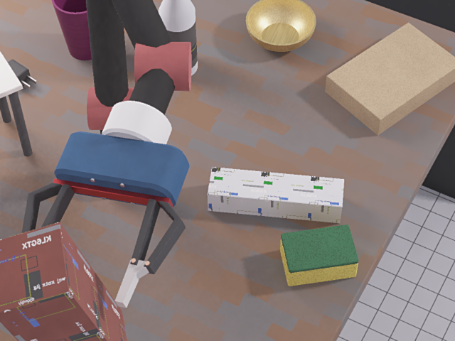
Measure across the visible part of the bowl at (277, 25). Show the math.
Real size: about 10.3 cm
Edge pixels: (247, 25), (315, 25)
Apparent size = 315 - 247 = 68 px
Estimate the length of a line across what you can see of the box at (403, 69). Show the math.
Real size: about 17.1 cm
Edge pixels: (347, 109), (438, 45)
Apparent size = sqrt((438 - 347)^2 + (109 - 45)^2) = 111 px
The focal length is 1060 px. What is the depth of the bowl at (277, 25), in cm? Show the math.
Distance = focal length * real size / apparent size = 1060 * 10.3 / 68 = 160.6 cm
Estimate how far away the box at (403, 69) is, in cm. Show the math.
Distance = focal length * real size / apparent size = 1060 * 17.1 / 111 = 163.3 cm
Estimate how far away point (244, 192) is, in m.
1.389
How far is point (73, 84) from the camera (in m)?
1.562
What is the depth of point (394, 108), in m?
1.481
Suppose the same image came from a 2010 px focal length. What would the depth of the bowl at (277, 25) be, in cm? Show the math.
Distance = focal length * real size / apparent size = 2010 * 10.3 / 68 = 304.5 cm
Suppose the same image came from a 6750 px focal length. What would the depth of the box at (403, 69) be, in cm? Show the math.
Distance = focal length * real size / apparent size = 6750 * 17.1 / 111 = 1039.9 cm
